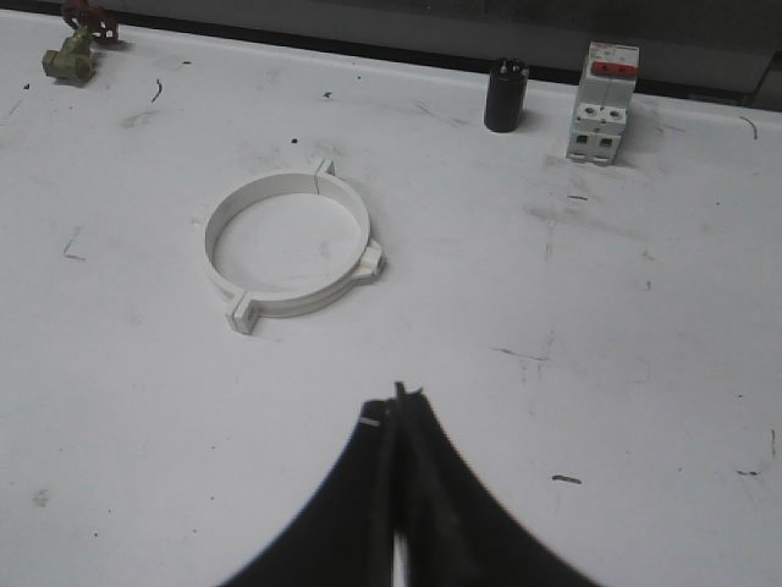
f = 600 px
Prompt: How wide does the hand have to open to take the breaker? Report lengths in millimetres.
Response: about 37 millimeters

